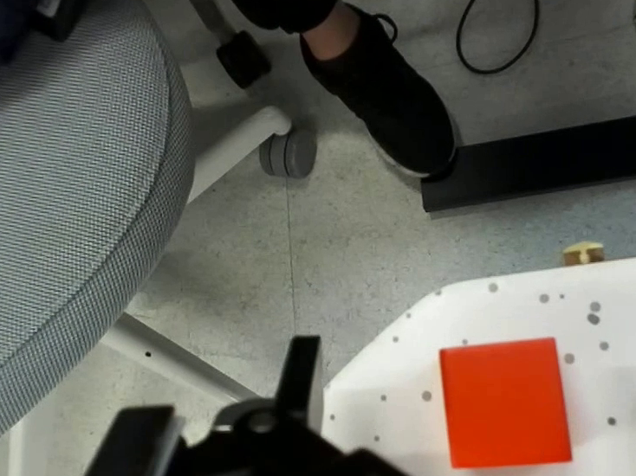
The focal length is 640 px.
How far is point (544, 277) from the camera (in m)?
0.186
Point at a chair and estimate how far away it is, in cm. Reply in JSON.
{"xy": [52, 233], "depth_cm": 35.7}
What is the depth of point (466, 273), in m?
0.752
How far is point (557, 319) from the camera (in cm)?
18.3
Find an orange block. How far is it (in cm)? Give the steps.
Location: (505, 403)
Edges: (498, 343), (511, 467)
Apparent span = √((511 - 498)² + (467 - 343)²) = 125 px
Physical span ≈ 3.1 cm
Distance = focal length · physical span / apparent span = 640 · 3.1 / 125 = 15.9 cm
